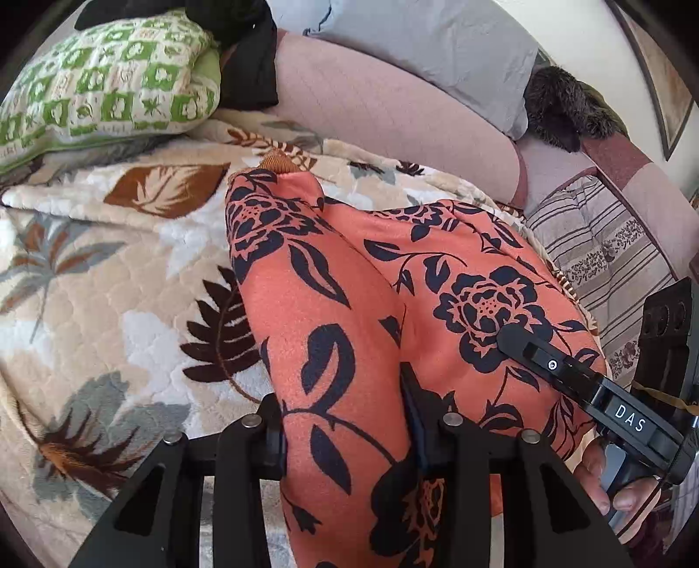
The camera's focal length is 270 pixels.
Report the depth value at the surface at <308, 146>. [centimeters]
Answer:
I'd estimate 37.0 cm.
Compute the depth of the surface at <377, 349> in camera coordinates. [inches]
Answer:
Roughly 3.7 in.
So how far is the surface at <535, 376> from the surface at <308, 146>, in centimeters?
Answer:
41.5 cm
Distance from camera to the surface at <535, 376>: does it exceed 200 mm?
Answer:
No.
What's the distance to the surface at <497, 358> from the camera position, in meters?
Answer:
0.128 m.
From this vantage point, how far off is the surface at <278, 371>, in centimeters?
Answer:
Estimated at 8.5 cm.
